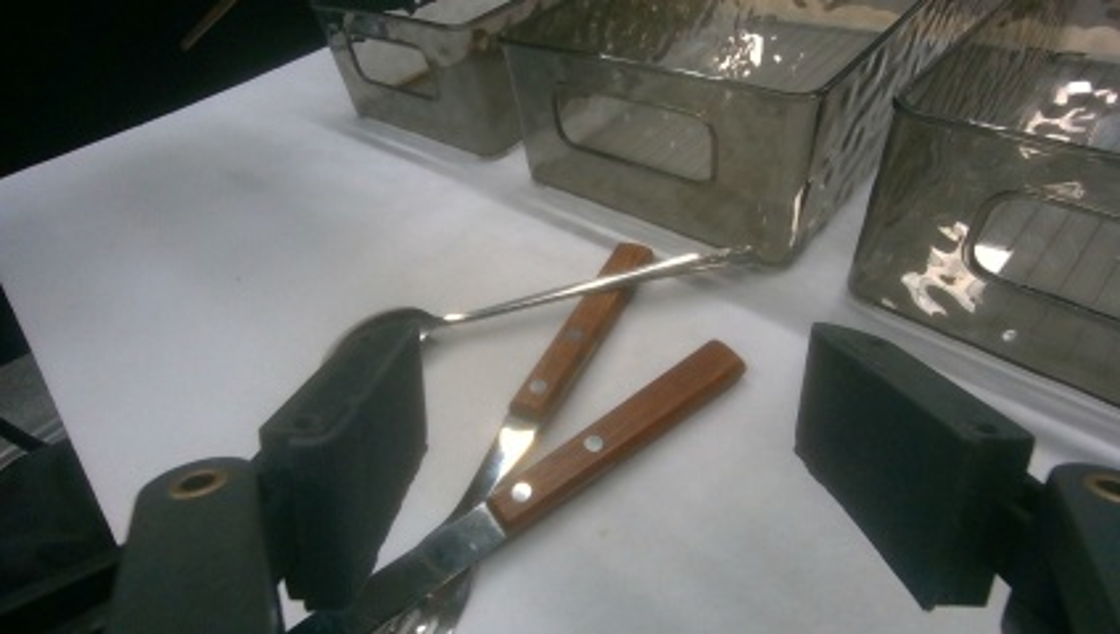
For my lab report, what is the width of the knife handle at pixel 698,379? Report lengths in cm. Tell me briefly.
Somewhere near 1.4 cm.

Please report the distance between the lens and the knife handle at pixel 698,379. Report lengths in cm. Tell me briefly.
Close to 19.4 cm.

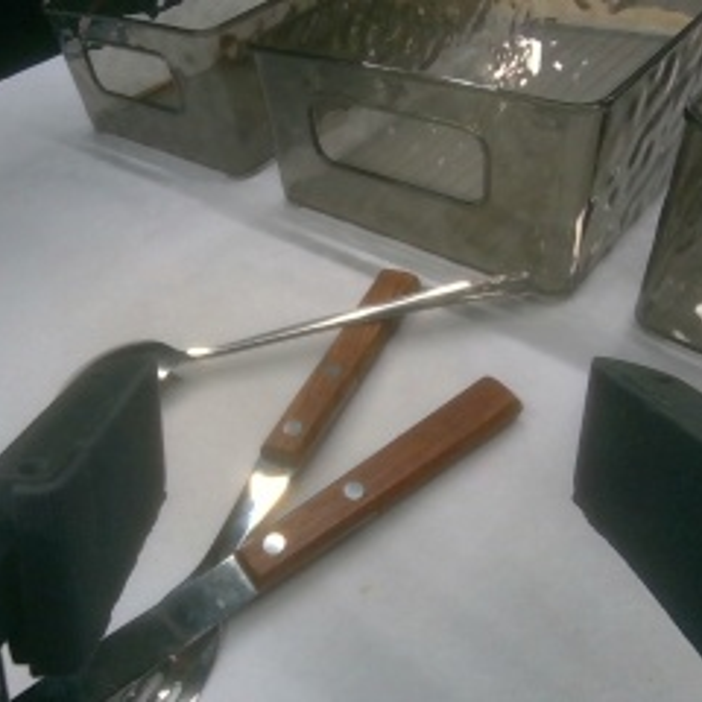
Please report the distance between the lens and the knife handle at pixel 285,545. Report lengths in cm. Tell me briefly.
Close to 17.1 cm.

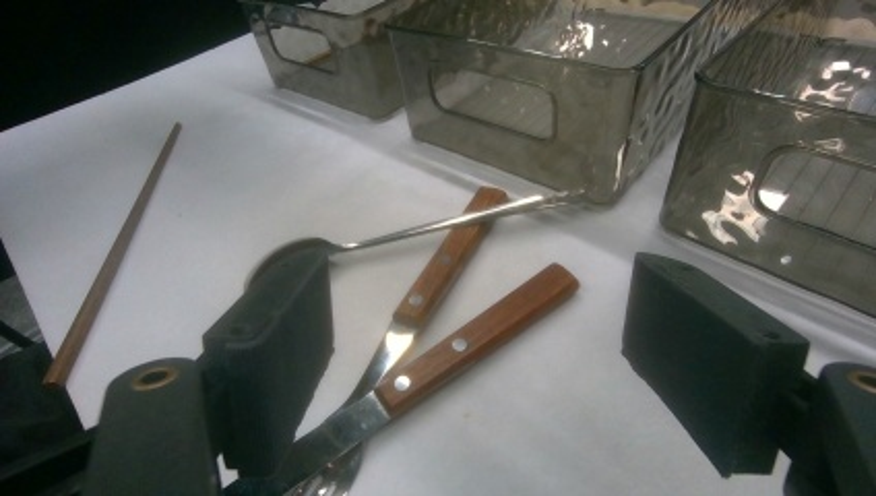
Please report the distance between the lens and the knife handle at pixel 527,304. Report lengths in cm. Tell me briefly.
Close to 18.9 cm.

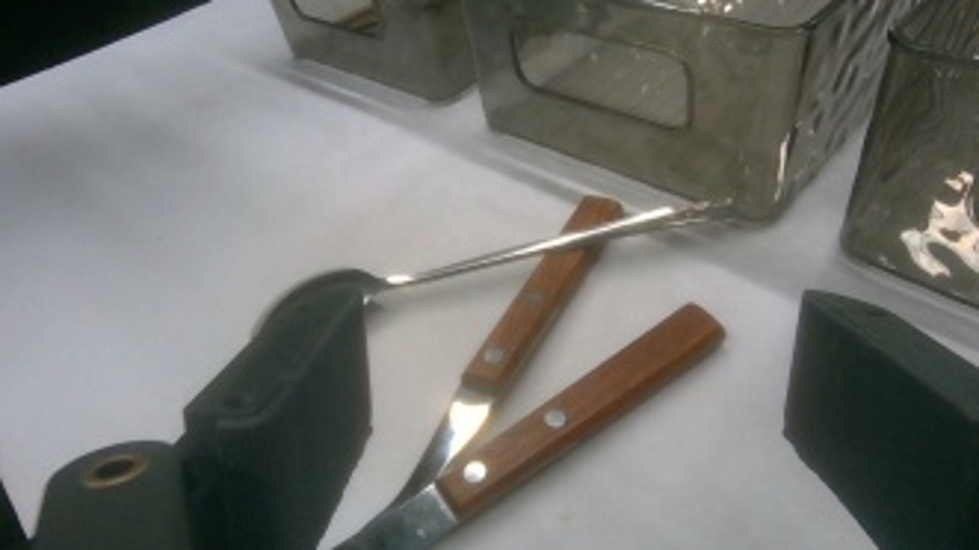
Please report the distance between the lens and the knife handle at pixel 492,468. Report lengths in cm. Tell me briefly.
Close to 17.2 cm.

